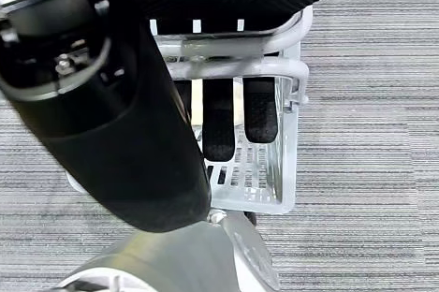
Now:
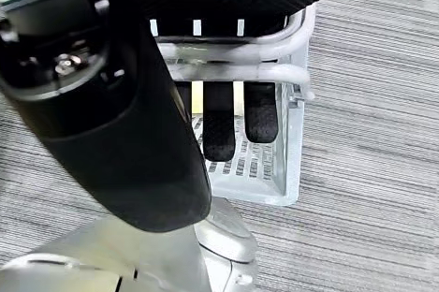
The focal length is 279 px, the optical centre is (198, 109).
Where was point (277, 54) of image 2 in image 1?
moved
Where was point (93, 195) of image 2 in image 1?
on the gripper
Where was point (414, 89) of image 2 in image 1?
[369, 30]
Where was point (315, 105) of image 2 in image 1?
hidden
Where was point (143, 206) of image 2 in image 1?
on the gripper
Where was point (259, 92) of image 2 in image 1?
on the gripper
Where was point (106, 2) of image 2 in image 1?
on the gripper
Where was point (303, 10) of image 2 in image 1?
on the gripper
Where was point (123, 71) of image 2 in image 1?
on the gripper
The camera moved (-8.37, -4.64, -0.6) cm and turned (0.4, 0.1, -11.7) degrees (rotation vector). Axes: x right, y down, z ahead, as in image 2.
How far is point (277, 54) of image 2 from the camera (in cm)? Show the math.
Same point in image 1: it moved, so can't triangulate
Depth ~ 10.4 cm
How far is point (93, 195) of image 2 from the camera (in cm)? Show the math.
Same point in image 1: it moves with the camera, so can't triangulate
Depth ~ 6.8 cm
